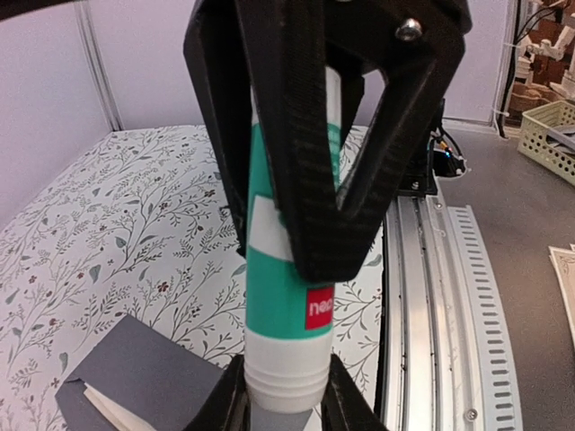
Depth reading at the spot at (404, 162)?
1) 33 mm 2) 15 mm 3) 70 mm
3) 70 mm
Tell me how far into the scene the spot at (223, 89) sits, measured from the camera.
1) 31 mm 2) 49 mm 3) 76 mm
3) 76 mm
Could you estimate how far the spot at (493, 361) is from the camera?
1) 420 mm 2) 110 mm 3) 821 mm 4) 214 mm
4) 214 mm
